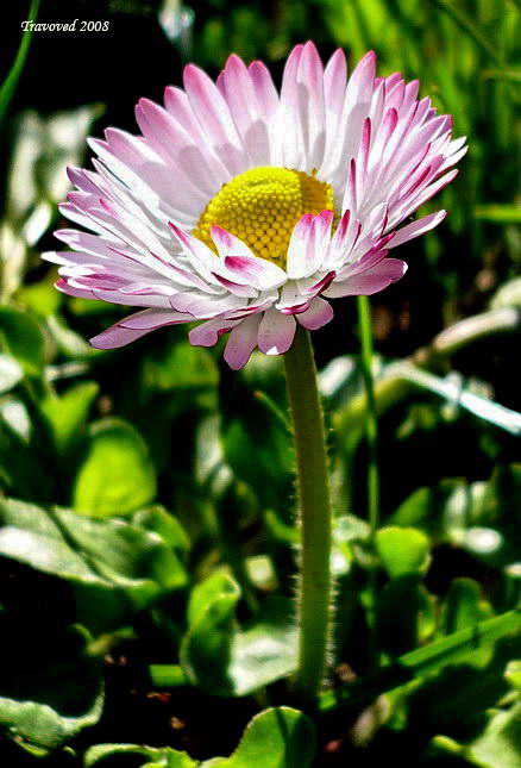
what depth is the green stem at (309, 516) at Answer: 7.5 centimetres
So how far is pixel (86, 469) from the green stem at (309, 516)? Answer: 2.8 centimetres
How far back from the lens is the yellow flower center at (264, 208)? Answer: 7.9 centimetres
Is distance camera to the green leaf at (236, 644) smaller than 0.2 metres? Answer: Yes
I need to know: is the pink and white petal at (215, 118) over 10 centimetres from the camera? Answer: No
